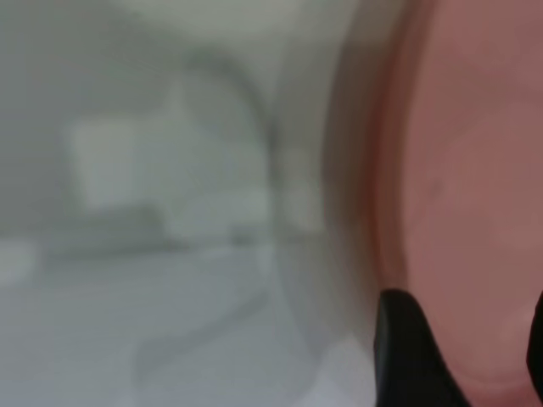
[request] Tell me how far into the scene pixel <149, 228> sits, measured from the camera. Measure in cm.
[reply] It's about 13.1 cm away.
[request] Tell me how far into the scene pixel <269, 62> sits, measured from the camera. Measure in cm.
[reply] It's about 14.3 cm away.
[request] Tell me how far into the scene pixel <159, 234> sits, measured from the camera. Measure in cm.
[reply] It's about 13.3 cm away.
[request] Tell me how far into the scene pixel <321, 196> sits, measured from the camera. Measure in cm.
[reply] It's about 15.8 cm away.
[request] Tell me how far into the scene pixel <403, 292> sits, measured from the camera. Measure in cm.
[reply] It's about 12.3 cm away.
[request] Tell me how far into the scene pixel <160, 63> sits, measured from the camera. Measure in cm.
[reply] It's about 12.7 cm away.
